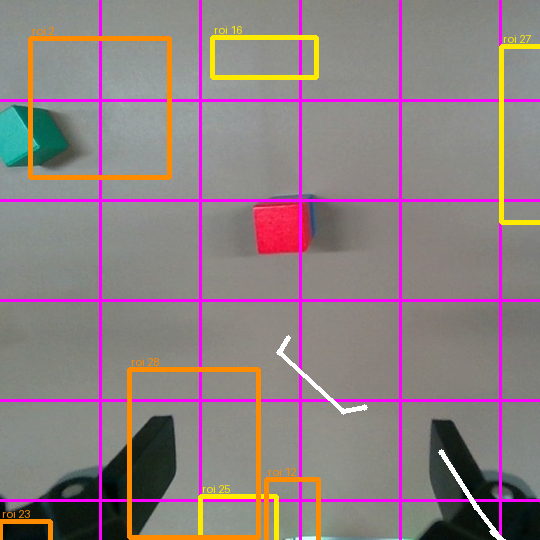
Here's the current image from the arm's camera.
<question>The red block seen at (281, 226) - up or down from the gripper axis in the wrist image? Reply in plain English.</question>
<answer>Move up in the image.</answer>
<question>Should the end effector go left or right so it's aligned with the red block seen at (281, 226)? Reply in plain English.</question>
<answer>Confirmed: left.</answer>
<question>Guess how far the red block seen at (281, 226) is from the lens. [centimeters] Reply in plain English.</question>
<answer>Its depth is about 42.7 centimeters.</answer>
